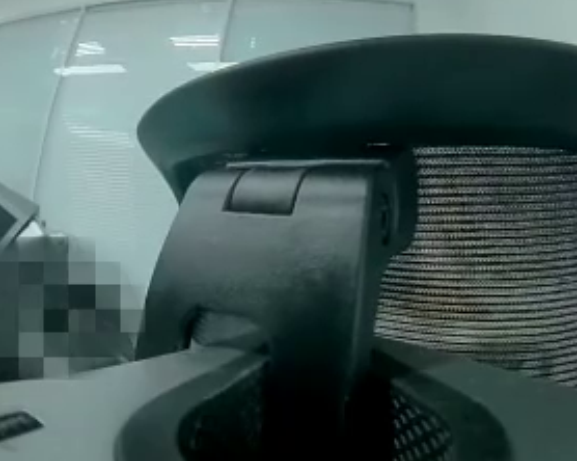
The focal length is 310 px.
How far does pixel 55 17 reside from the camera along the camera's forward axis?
1.622 metres

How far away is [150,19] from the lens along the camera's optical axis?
1.548 meters

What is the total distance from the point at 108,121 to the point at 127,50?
1.438 feet

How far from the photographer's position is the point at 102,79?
1.585 m

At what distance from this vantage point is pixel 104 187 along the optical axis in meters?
1.591

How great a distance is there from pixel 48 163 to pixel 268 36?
1477mm

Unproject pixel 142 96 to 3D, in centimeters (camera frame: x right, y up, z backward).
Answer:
(-82.3, 70.2, -156.0)

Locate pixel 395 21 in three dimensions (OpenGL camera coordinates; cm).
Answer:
(57.2, 112.9, -140.0)

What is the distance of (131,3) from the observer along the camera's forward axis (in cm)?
155.8

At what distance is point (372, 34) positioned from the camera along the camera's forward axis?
1.416m

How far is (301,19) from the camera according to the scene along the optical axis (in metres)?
1.457

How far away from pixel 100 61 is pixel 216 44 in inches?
29.49

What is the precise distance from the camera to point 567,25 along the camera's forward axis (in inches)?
23.12

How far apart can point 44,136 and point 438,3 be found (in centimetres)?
248.1

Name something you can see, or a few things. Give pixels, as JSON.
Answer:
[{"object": "black plastic bracket", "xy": [289, 264]}]
